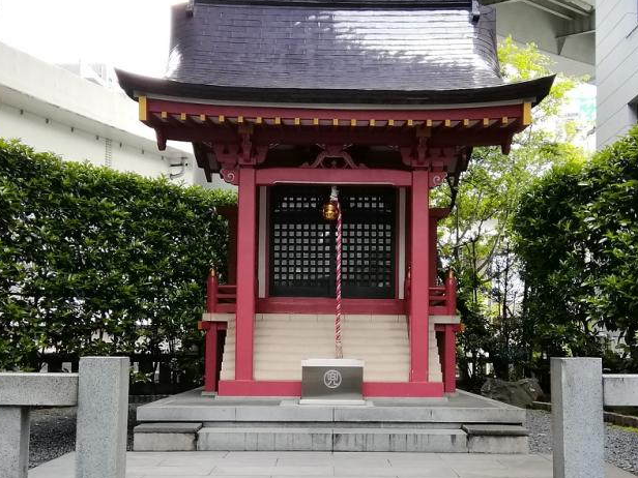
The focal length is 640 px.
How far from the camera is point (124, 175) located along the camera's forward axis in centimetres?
999

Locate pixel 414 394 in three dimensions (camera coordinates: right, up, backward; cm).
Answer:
(126, -204, -823)

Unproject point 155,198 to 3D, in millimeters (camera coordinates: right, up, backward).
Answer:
(-2533, 615, -10185)

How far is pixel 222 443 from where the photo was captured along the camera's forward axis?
6836mm

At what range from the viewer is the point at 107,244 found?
9.55 m

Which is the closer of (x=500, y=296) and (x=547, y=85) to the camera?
(x=547, y=85)

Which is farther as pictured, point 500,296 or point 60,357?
point 500,296

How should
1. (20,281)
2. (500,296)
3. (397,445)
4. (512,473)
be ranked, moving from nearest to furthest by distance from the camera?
(512,473), (397,445), (20,281), (500,296)

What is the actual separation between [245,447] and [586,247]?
20.1 ft

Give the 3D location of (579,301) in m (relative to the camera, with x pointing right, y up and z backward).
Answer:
(3.89, -0.94, -9.45)

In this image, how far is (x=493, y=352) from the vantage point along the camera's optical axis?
40.0 feet

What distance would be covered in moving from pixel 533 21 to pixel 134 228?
2692cm

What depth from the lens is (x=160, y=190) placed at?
1026cm

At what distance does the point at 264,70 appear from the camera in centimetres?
978

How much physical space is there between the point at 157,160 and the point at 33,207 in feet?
77.5

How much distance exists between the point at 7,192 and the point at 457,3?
7410mm

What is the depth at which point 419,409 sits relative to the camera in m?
7.21

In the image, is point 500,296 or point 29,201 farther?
point 500,296

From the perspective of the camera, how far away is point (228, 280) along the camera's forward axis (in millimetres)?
10444

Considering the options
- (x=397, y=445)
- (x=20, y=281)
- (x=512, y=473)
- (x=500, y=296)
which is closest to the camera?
(x=512, y=473)

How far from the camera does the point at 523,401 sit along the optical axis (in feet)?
36.1

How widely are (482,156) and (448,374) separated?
769 cm

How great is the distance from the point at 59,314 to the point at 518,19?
27.6 m
